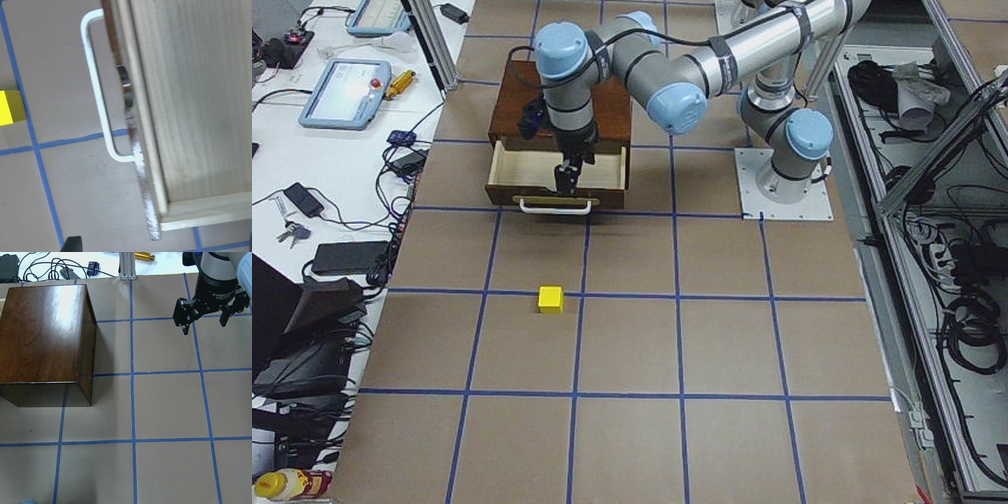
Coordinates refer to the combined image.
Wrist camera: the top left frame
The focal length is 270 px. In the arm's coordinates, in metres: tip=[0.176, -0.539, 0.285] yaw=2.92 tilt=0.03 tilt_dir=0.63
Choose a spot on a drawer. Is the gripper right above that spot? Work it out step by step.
Drawer: at (206, 117)
Going straight down, the gripper lands at: (157, 175)
Gap right in the image ≈ 0.062 m
Gap up in the image ≈ 0.062 m
Image right, in the arm's axes = (cos(yaw), sin(yaw)) = (cos(2.92), sin(2.92)) = (-0.976, 0.220)
Image up, in the arm's axes = (-sin(yaw), cos(yaw)) = (-0.220, -0.976)
Move = gap right × image right + gap up × image up = 0.062 × (-0.976, 0.220) + 0.062 × (-0.220, -0.976) = (-0.074, -0.047) m
New position = tip + move = (0.176, -0.539) + (-0.074, -0.047) = (0.102, -0.586) m
Distance to move = √((-0.074)² + (-0.047)²) = 0.088 m
Lined up (within 0.02 m)? 0.088 ≥ 0.02, so no
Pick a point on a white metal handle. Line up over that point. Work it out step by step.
White metal handle: at (96, 88)
Going straight down, the gripper lands at: (157, 175)
Gap right in the image ≈ -0.091 m
Gap up in the image ≈ 0.108 m
Image right, in the arm's axes = (cos(yaw), sin(yaw)) = (cos(2.92), sin(2.92)) = (-0.976, 0.220)
Image up, in the arm's axes = (-sin(yaw), cos(yaw)) = (-0.220, -0.976)
Move = gap right × image right + gap up × image up = -0.091 × (-0.976, 0.220) + 0.108 × (-0.220, -0.976) = (0.065, -0.125) m
New position = tip + move = (0.176, -0.539) + (0.065, -0.125) = (0.241, -0.664) m
Distance to move = √(0.065² + (-0.125)²) = 0.141 m
Lined up already (within 0.02 m)? 0.141 ≥ 0.02, so no
